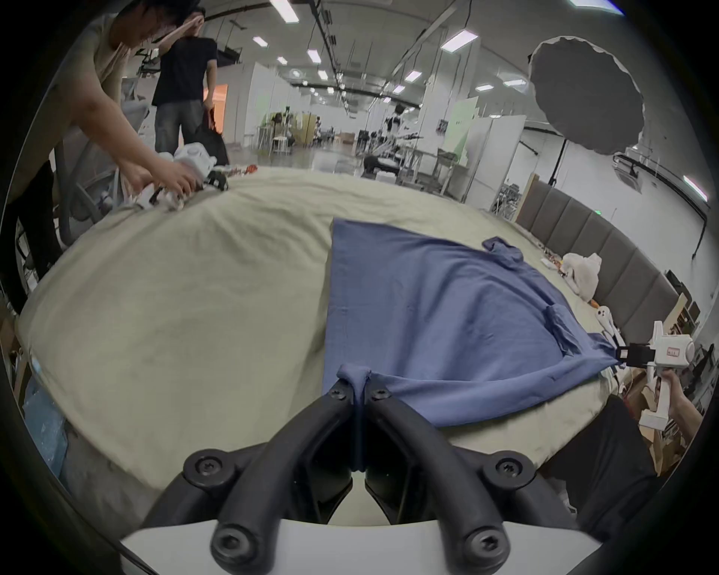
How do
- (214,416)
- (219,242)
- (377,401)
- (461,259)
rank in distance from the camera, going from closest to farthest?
(377,401) → (214,416) → (219,242) → (461,259)

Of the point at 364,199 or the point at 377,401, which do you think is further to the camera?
the point at 364,199

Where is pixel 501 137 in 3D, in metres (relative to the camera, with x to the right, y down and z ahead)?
(2.065, -2.194, 2.117)

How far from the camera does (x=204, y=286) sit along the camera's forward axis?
9.50 inches

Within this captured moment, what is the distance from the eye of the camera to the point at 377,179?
321.6cm

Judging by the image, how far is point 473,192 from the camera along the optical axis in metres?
3.004

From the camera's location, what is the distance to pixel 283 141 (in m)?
4.280

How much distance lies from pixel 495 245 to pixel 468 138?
4110 millimetres

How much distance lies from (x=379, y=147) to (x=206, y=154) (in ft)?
12.945

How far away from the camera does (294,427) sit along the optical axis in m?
0.063

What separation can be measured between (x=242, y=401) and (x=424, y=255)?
0.384 m

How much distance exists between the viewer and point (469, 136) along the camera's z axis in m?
3.060

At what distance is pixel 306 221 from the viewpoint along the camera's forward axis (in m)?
0.441

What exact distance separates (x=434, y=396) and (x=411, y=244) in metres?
0.335

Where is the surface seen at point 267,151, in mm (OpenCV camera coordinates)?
(-2378, -3506, 4407)

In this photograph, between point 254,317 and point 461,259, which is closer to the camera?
point 254,317

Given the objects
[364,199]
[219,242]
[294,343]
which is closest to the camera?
[294,343]

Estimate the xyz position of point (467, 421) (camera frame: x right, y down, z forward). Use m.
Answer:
(0.102, 0.127, 0.158)

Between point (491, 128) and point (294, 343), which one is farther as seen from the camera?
point (491, 128)

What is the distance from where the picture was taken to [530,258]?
25.55 inches

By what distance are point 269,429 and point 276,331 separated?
0.106m

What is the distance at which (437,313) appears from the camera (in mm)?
294

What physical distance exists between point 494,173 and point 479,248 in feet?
9.349
